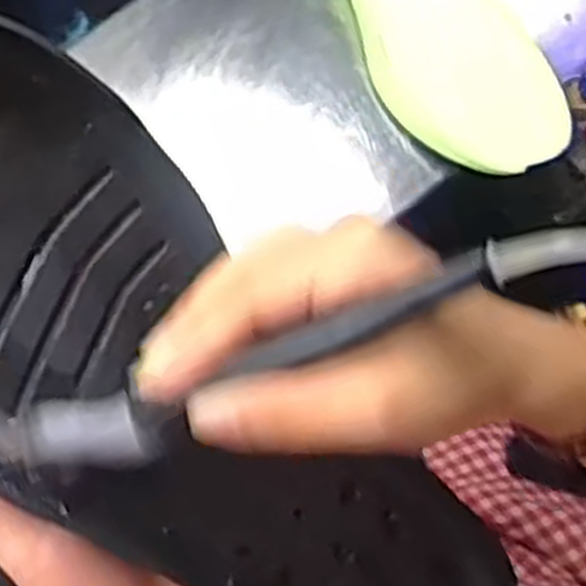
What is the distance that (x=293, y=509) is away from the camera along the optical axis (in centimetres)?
38.7

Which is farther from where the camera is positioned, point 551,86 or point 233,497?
point 551,86

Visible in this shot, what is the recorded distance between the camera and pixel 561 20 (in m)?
0.690

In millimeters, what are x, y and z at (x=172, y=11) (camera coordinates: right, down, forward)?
(-86, -201, 691)

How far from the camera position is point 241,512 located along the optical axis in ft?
1.234

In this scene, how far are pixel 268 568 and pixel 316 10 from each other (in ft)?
1.435

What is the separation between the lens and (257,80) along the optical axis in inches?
27.05

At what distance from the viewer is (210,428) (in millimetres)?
298

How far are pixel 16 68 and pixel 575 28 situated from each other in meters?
0.489

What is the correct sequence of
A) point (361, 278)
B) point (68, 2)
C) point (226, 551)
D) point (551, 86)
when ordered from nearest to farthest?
point (361, 278) < point (226, 551) < point (551, 86) < point (68, 2)

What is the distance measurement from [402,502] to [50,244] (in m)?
0.176

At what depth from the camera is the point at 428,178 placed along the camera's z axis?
2.208ft

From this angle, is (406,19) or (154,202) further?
(406,19)

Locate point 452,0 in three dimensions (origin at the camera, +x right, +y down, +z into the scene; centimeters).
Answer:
(10.9, -19.9, 66.2)

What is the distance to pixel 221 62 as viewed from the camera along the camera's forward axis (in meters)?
0.689

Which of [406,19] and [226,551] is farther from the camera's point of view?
[406,19]

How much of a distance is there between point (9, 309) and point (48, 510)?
0.222 ft

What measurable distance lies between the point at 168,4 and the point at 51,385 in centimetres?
42.5

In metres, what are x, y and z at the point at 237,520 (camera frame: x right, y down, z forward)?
(-0.021, 0.085, 0.374)

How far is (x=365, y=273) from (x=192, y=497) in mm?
124

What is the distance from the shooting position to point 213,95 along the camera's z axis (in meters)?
0.684

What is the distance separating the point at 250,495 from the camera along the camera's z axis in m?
0.380

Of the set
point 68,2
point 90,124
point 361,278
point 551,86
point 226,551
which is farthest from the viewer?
point 68,2
